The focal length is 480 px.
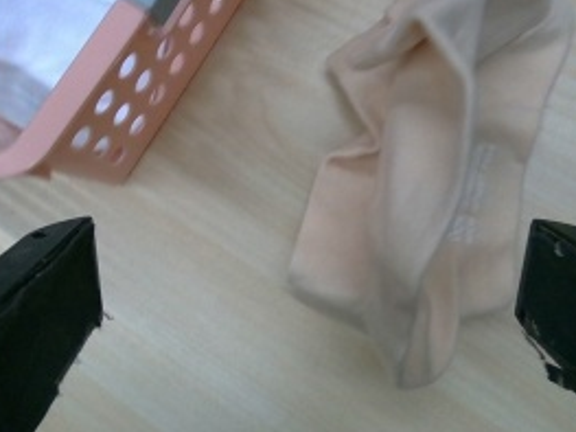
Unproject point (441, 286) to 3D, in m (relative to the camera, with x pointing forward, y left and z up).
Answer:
(0.197, -0.062, -0.028)

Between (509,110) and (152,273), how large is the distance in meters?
0.167

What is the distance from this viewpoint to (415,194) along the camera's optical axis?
15.1 centimetres

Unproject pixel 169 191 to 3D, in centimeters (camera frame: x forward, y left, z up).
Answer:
(21.2, 5.3, 1.1)

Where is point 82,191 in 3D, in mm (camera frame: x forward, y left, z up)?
(217, 96, 11)

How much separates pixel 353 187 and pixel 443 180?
5.7cm

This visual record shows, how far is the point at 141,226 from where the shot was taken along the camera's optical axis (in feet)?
0.697

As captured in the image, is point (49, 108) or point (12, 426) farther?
point (49, 108)

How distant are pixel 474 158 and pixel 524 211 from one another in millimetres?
29

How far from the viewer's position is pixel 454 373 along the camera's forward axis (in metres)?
0.193

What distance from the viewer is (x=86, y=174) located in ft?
0.586

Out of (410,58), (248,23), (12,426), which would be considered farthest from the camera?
(248,23)

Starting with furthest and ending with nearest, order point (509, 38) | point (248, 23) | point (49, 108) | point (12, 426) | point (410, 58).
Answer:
point (248, 23) > point (509, 38) > point (410, 58) > point (49, 108) > point (12, 426)

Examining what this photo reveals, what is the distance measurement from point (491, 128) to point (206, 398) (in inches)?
6.46

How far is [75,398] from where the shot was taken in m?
0.209

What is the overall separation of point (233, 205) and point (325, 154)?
0.149 feet

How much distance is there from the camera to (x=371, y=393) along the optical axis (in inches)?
7.72

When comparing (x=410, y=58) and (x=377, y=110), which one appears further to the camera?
(x=377, y=110)

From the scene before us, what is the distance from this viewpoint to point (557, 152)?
0.644ft

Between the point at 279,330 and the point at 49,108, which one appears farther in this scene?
the point at 279,330

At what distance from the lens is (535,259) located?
3.60 inches

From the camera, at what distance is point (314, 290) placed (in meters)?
0.202
